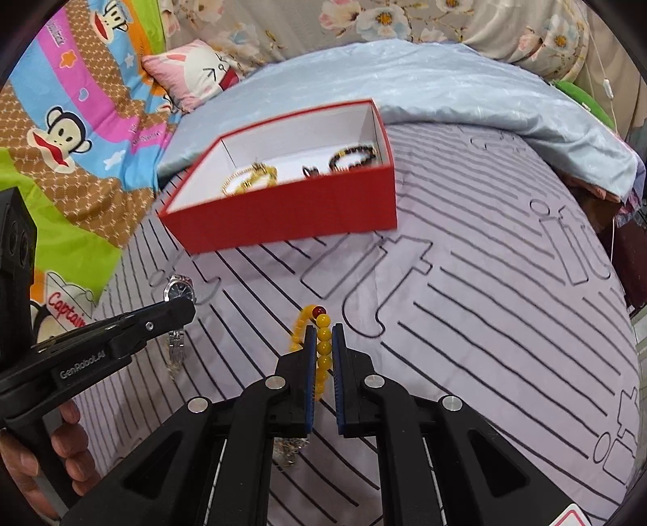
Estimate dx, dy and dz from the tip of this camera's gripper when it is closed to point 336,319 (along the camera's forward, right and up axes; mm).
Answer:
(50, 7, 2)

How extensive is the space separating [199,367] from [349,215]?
178 millimetres

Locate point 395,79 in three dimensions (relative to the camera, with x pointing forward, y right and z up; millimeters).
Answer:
(401, 150, 409)

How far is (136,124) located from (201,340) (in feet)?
2.223

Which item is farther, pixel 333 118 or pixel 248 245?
pixel 333 118

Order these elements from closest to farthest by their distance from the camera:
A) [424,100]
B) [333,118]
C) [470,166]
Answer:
[470,166] → [333,118] → [424,100]

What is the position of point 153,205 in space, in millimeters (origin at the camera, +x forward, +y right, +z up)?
(379, -321, 126)

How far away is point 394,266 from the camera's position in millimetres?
192

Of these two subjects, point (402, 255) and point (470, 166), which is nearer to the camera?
point (402, 255)

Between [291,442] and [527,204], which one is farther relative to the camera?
[527,204]

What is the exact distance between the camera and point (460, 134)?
0.284m

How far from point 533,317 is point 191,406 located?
20.9 cm

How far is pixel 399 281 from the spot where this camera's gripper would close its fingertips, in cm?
8.3

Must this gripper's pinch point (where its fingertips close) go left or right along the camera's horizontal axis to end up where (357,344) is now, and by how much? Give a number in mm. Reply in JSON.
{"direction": "right", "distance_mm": 21}

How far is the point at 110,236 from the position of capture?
0.363 meters

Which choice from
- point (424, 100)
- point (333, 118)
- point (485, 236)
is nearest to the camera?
point (485, 236)

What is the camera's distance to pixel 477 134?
27.8 cm

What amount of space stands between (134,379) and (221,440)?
21.1 cm

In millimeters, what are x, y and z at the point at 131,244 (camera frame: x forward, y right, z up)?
(321, -318, 46)

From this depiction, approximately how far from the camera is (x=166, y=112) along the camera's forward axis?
538 mm

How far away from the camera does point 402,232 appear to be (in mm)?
207

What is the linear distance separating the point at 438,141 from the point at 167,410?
1.408 ft

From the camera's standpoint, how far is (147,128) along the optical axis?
0.498m

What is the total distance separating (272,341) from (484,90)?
1.893ft

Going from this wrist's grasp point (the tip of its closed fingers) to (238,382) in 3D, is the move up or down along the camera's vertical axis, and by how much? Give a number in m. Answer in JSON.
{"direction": "down", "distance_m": 0.046}

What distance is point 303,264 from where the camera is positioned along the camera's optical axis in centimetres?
21.3

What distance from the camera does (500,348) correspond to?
0.134 m
